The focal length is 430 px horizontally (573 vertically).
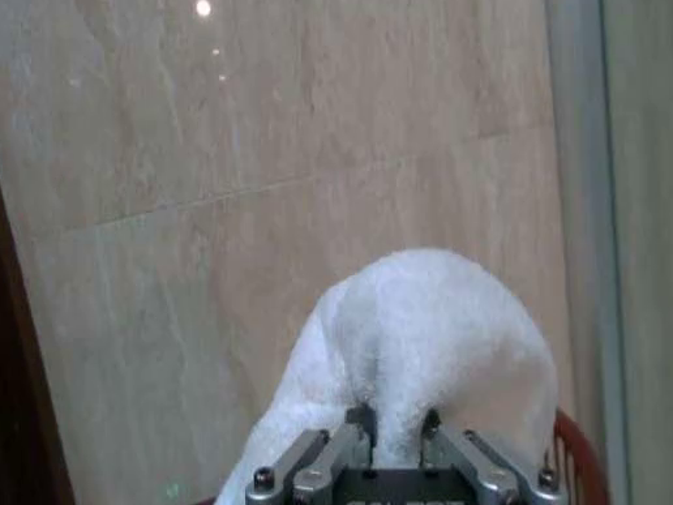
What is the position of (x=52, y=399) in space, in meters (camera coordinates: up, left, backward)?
(-0.094, 0.240, -0.369)

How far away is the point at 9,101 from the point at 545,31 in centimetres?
48.0

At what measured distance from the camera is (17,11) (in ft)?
1.15

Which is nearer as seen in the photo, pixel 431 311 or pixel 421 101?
pixel 431 311

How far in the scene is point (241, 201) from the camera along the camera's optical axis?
38.5 cm

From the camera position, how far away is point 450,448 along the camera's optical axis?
151 millimetres

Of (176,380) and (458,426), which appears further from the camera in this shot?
(176,380)

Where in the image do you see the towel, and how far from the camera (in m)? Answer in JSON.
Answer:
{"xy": [433, 334], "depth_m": 0.183}

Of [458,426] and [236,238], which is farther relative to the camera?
[236,238]

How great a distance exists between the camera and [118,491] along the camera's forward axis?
38.4 cm

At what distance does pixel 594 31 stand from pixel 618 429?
31.6 centimetres

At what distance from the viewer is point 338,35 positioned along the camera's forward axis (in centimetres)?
39.0

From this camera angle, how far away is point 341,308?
0.720ft

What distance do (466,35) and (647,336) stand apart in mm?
328

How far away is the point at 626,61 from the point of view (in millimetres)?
425

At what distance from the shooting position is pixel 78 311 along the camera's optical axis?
0.37 metres

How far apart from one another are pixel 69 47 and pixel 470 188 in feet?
1.18

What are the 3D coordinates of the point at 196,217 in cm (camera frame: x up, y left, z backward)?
(2.3, 12.1, -38.1)
